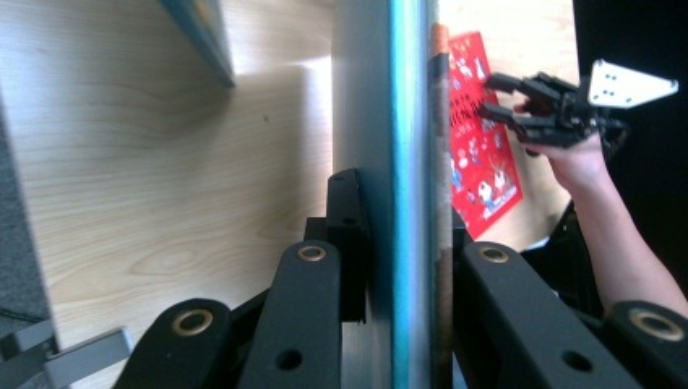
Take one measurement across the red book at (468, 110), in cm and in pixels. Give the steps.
Real span ≈ 24.8 cm
Endpoints: (453, 38), (492, 223)
Apparent span = √((492 − 453)² + (223 − 38)²) = 189 px
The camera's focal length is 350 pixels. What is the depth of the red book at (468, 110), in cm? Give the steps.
Depth = focal length × real span / apparent span = 350 × 24.8 / 189 = 45.9 cm
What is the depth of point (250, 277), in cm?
29.6
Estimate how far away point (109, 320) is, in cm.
24.2
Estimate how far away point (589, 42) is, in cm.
69.8
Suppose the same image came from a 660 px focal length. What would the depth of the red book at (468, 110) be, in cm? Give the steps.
Depth = focal length × real span / apparent span = 660 × 24.8 / 189 = 86.6 cm
